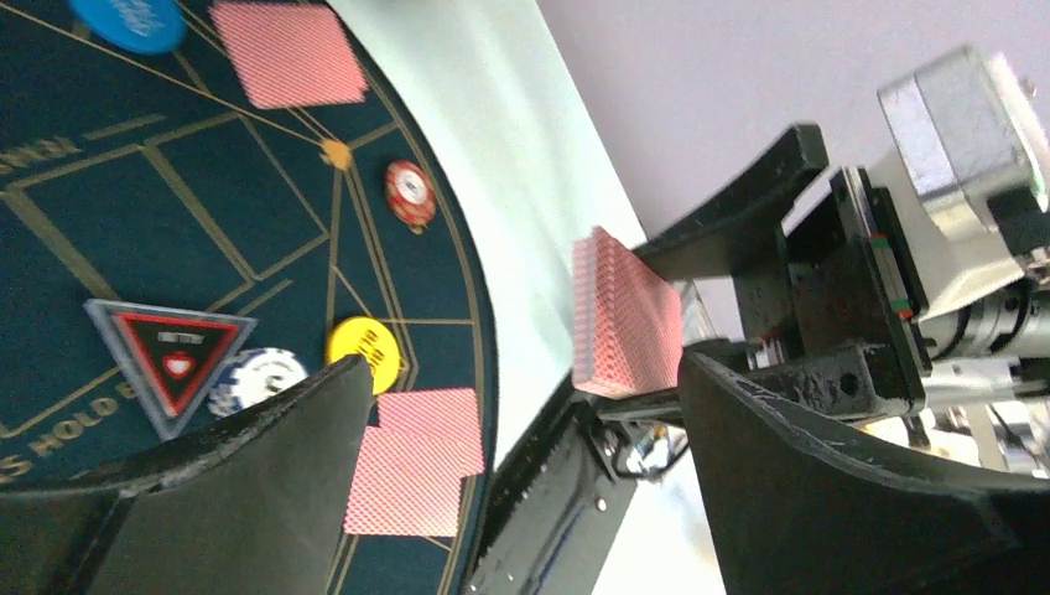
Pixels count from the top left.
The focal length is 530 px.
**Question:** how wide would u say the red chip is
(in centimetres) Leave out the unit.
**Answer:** 4.8

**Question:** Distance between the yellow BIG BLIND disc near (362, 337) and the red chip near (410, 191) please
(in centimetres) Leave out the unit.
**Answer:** 12.2

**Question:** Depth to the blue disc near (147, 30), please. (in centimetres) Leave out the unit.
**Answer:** 28.9

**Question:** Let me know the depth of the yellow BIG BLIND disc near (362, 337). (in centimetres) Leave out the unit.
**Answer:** 34.3

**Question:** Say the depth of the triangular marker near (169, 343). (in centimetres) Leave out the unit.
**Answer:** 25.4

